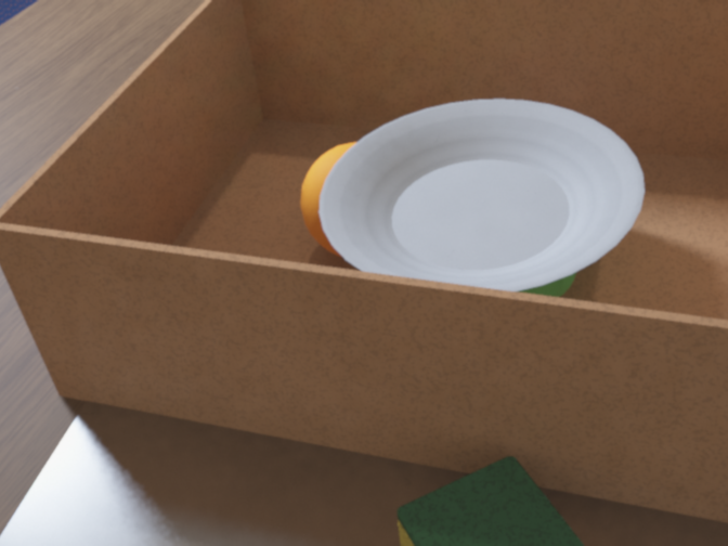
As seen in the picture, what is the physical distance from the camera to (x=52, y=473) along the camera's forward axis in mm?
469

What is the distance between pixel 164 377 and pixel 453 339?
0.165 meters

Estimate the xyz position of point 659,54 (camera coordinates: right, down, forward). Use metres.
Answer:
(0.192, -0.142, 0.587)

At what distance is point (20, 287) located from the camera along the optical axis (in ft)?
1.498

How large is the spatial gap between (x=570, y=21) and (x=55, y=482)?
41.8cm

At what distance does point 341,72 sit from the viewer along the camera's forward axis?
668 millimetres

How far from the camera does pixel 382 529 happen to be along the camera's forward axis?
1.397 ft

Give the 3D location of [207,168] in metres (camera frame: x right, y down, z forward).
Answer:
(-0.110, -0.073, 0.638)

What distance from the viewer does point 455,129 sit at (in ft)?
1.705

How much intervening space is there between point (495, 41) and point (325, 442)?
307mm

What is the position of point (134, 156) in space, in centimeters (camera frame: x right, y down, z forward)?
(-13.8, -7.0, 54.6)

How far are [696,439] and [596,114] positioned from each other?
12.01 inches

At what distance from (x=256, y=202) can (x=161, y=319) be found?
0.682 ft

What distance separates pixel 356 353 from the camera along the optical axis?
41.3cm

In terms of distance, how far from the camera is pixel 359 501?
439 millimetres

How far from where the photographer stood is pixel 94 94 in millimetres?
780

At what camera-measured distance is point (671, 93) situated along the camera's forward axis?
60.2 cm

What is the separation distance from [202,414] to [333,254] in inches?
5.83
